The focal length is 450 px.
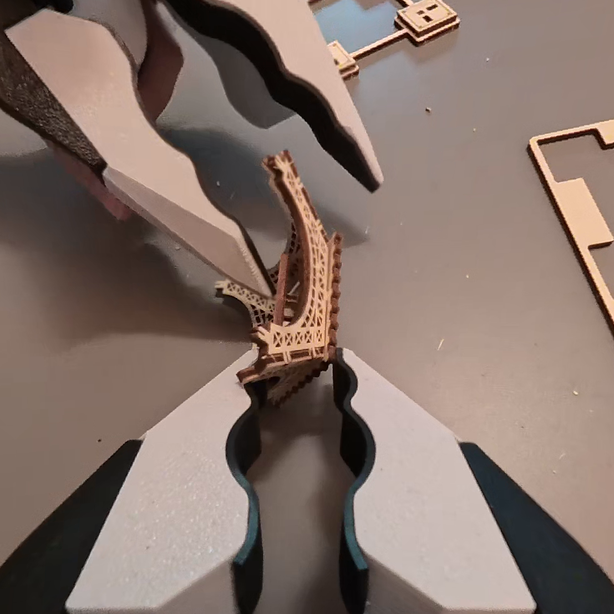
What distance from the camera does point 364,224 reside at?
0.680 feet

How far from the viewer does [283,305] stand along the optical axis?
142mm

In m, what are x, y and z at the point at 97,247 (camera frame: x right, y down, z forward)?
(-0.100, -0.025, 0.222)

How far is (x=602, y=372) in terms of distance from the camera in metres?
0.156

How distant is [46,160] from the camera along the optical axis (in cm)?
26.2

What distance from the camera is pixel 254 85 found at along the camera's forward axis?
0.642ft

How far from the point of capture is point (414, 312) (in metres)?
0.180

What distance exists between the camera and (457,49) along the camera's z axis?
260 millimetres

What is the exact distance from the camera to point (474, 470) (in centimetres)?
8.2

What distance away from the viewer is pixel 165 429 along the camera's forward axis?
93 mm

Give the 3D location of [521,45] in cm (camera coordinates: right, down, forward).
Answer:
(10.7, -12.5, 25.4)
